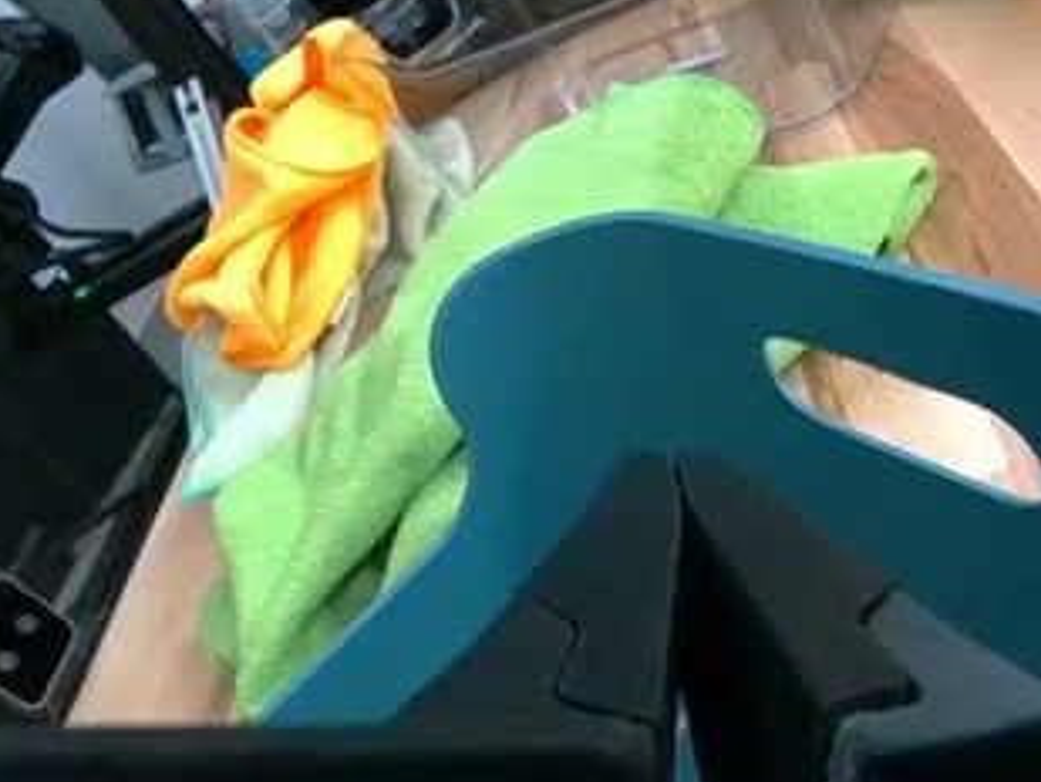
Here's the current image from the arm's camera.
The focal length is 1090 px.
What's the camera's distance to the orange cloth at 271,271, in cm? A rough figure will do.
Its depth is about 53cm.
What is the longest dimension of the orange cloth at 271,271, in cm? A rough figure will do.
18cm end to end.
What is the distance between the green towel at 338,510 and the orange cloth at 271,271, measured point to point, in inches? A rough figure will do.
Close to 10in.
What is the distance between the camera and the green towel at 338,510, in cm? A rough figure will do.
The green towel at 338,510 sits about 31cm away.
